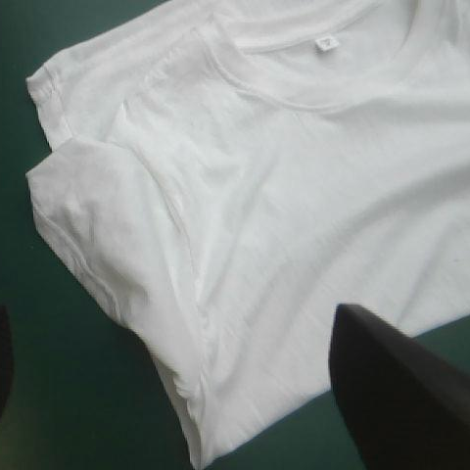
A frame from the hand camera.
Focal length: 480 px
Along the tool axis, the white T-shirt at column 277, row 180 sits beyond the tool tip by 24.1 centimeters.
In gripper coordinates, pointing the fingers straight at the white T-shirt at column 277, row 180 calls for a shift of 8.0 centimeters right and 3.4 centimeters down.
